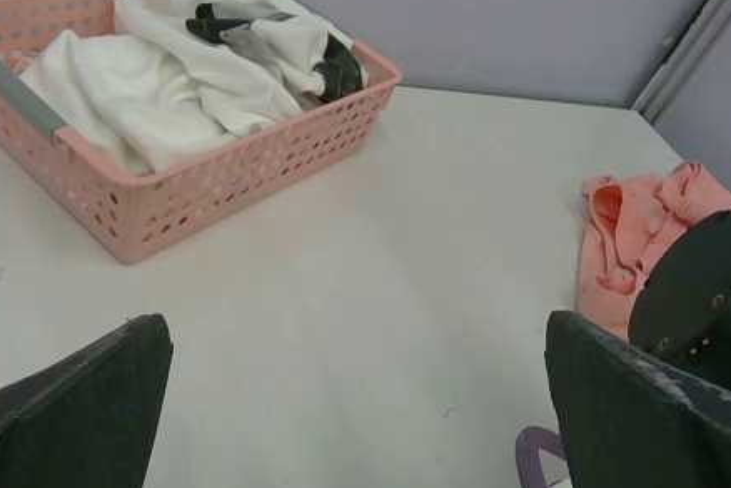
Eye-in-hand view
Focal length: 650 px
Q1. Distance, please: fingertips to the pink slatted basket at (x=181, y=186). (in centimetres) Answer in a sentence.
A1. Distance is 29.7cm.

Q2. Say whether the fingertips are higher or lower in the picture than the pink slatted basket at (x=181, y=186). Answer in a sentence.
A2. In the picture, the fingertips appear lower than the pink slatted basket at (x=181, y=186).

